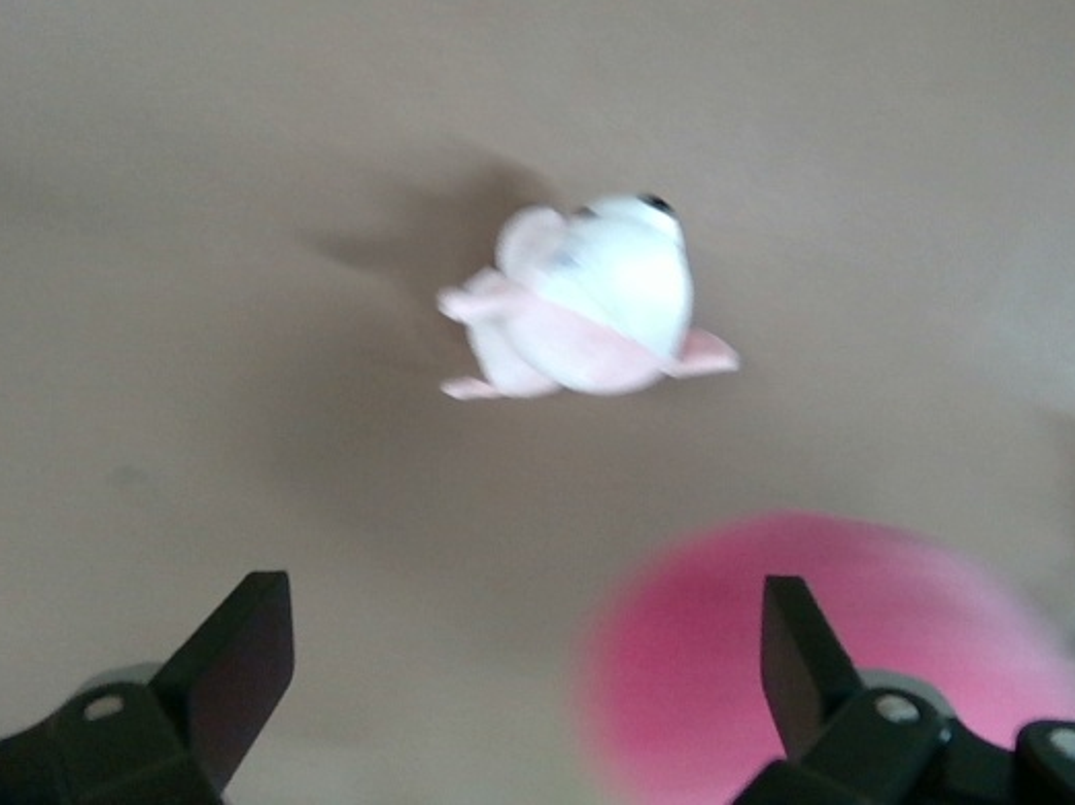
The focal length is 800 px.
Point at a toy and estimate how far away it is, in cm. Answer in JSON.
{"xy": [581, 309], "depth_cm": 39.9}
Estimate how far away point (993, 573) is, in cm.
78.0
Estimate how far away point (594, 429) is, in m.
0.60
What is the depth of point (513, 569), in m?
0.62
